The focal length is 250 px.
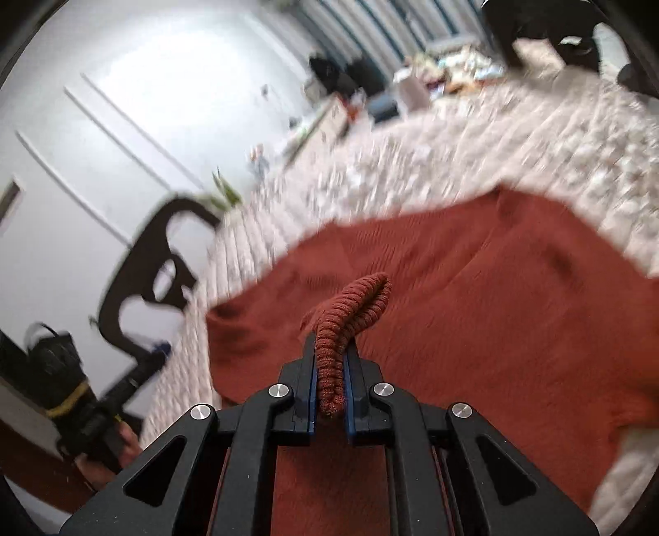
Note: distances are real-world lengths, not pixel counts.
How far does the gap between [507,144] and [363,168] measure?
0.664 ft

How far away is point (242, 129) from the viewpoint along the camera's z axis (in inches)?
71.30

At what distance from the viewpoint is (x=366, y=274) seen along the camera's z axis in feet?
0.715

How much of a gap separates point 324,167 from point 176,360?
434mm

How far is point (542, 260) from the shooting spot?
122 millimetres

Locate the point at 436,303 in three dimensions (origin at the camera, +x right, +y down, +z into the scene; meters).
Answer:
(0.076, 0.019, 0.164)

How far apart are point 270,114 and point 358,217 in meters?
2.426

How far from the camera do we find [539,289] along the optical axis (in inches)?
4.61

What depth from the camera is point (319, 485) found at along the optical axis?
0.428 feet

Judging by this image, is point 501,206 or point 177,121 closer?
point 501,206

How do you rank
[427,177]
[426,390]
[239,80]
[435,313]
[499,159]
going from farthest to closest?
[239,80] → [427,177] → [499,159] → [435,313] → [426,390]

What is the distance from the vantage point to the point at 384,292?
0.427 ft

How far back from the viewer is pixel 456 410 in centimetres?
6.5

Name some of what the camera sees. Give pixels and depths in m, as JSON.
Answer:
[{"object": "ribbed cuff", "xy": [354, 305], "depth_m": 0.112}]

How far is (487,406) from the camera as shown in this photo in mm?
106

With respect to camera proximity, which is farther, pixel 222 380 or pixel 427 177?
pixel 427 177

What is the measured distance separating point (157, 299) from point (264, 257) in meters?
0.314

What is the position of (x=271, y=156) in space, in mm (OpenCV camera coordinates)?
(-451, -962, 1845)
